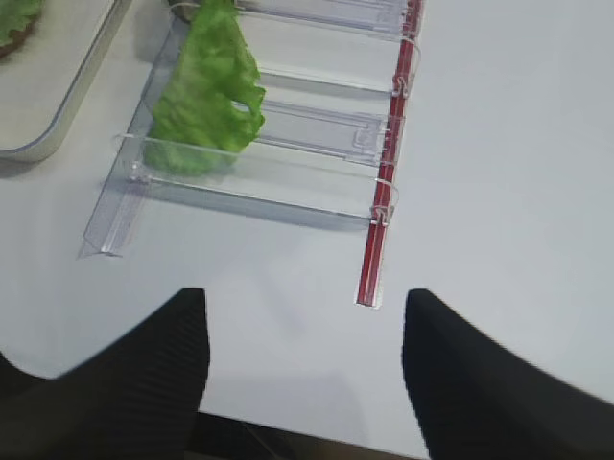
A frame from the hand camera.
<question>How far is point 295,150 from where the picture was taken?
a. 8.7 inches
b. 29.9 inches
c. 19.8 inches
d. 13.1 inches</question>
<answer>d</answer>
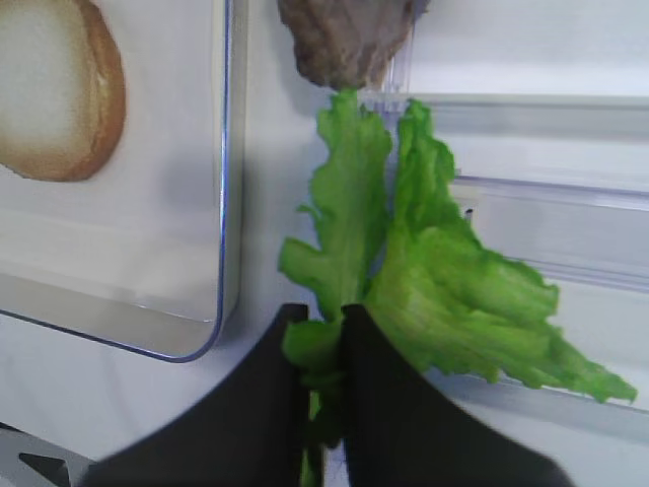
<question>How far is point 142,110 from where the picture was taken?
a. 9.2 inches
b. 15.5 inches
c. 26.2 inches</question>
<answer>a</answer>
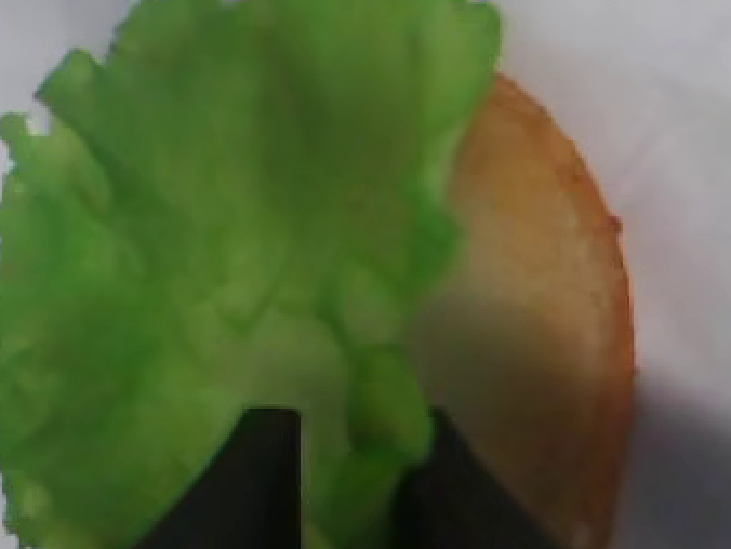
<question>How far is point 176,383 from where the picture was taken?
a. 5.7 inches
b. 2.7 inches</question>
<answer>a</answer>
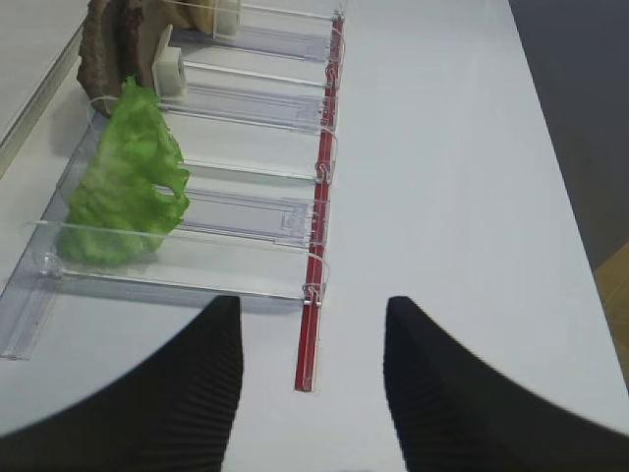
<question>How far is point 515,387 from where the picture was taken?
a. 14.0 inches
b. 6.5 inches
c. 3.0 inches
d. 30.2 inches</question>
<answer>c</answer>
